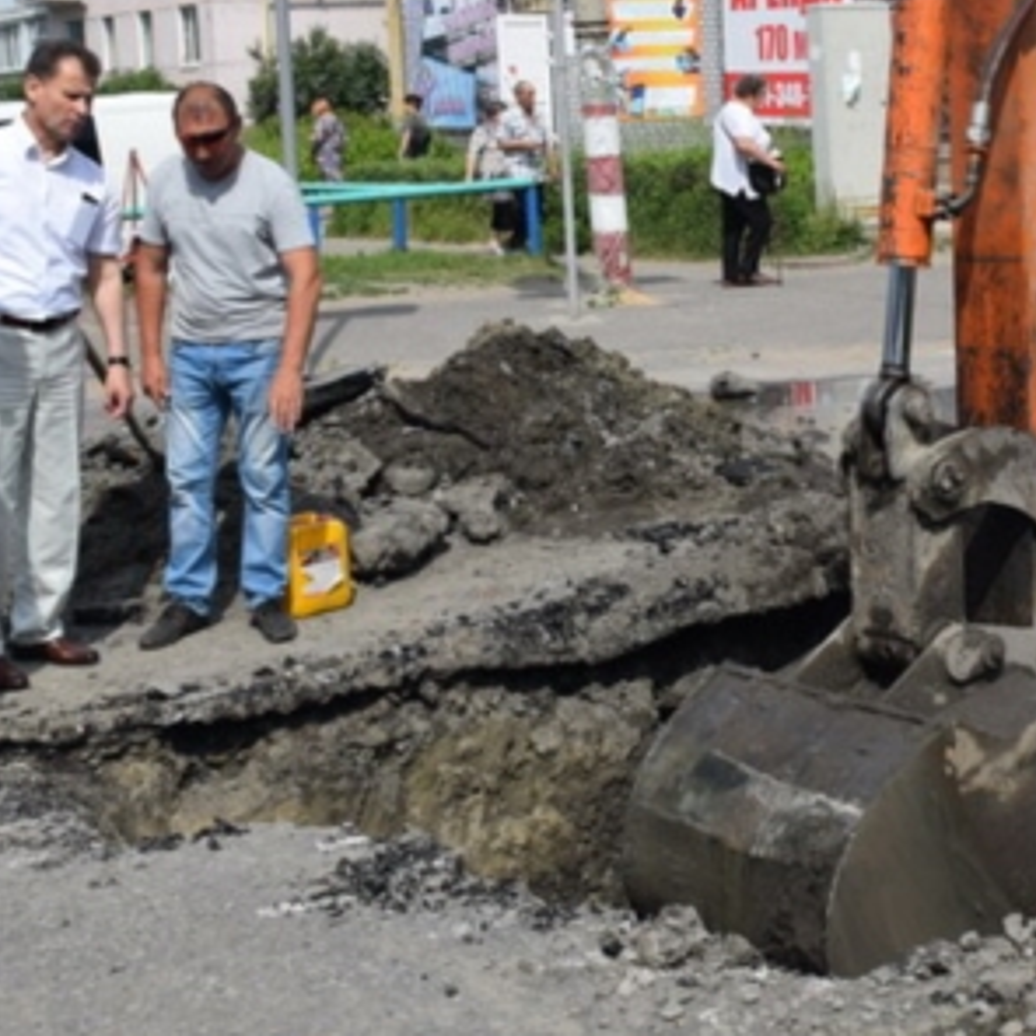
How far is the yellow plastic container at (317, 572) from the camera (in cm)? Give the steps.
Edge pixels: (319, 511), (319, 616)
True size ≈ 34.5 cm
Size in pixels = 616 - 511 = 105 px
Focal length ≈ 2150 px
Depth = focal length × true size / size in pixels = 2150 × 34.5 / 105 = 706.4 cm
